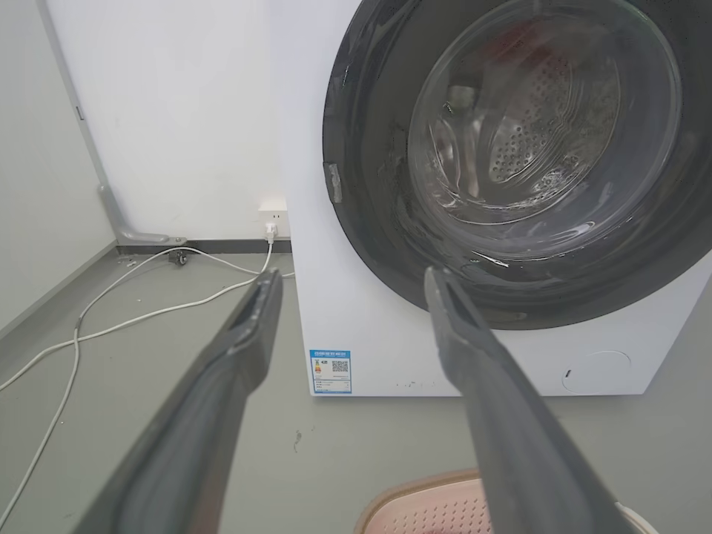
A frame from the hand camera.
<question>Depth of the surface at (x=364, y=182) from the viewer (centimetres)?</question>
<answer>43.5 cm</answer>
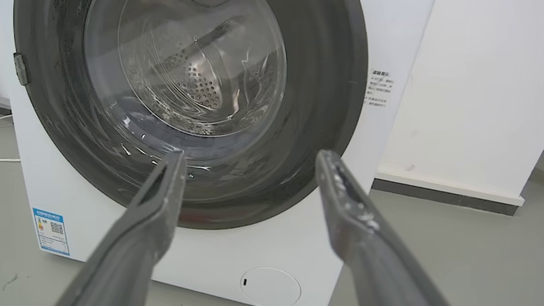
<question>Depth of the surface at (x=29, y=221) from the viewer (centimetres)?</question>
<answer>80.6 cm</answer>
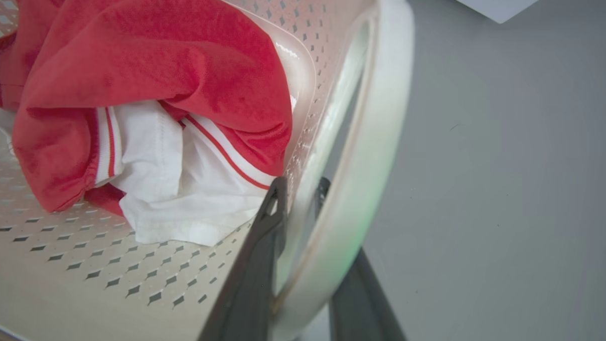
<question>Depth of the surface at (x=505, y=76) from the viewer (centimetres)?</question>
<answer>43.9 cm</answer>
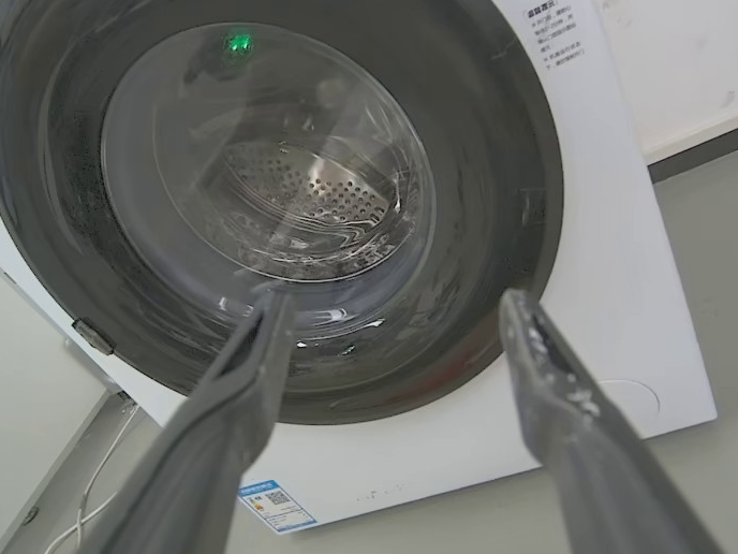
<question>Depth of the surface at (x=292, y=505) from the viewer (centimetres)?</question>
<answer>75.1 cm</answer>
